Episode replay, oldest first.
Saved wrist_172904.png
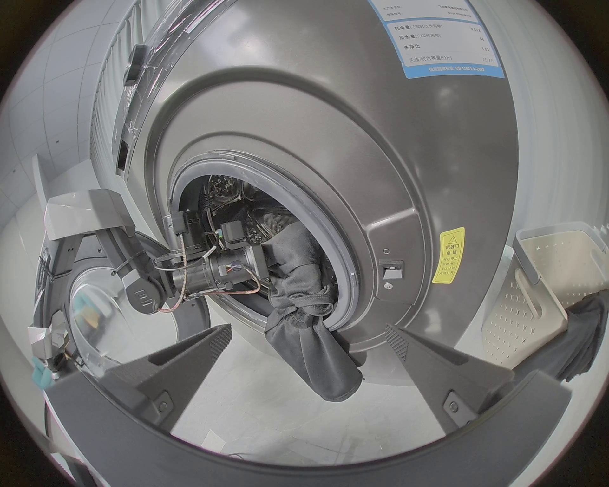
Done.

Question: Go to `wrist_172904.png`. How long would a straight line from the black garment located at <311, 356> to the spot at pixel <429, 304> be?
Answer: 203 millimetres

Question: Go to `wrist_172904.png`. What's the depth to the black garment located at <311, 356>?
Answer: 243 millimetres

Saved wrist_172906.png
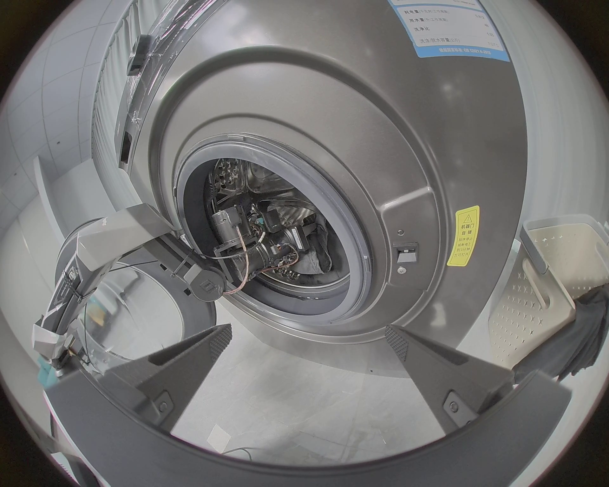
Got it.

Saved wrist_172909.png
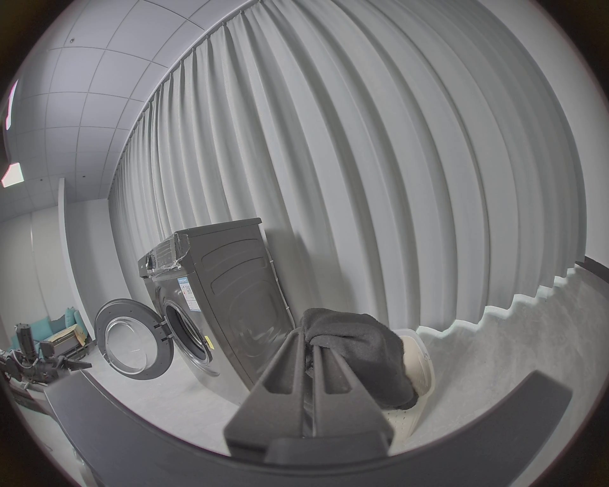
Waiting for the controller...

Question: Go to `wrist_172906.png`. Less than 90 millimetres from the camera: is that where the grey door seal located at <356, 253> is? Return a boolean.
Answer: False

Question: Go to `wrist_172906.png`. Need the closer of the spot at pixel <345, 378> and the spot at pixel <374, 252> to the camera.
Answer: The spot at pixel <374, 252>

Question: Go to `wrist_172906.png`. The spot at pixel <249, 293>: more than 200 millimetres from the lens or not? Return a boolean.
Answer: True

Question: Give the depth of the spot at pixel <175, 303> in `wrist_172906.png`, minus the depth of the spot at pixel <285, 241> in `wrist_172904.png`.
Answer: 82 millimetres

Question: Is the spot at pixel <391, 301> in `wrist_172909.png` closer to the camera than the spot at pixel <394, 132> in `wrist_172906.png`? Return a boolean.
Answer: False

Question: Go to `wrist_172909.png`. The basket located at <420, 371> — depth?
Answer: 341 millimetres

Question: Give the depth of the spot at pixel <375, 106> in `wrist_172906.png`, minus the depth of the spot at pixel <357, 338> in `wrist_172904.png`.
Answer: -155 millimetres

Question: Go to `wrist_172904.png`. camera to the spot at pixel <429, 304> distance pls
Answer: 135 millimetres

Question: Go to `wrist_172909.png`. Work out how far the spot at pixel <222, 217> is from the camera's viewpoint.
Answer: 1038 millimetres

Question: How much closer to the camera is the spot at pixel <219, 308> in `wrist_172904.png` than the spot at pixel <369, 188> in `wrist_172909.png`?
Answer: 297 millimetres

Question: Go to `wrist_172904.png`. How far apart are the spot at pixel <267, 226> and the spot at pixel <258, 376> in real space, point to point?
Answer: 567 millimetres

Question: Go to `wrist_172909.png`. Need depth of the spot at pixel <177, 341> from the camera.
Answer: 646 millimetres

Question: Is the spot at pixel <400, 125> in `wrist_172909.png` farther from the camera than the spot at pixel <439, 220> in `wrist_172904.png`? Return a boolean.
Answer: True

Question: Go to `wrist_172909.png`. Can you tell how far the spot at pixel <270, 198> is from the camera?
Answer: 880 millimetres

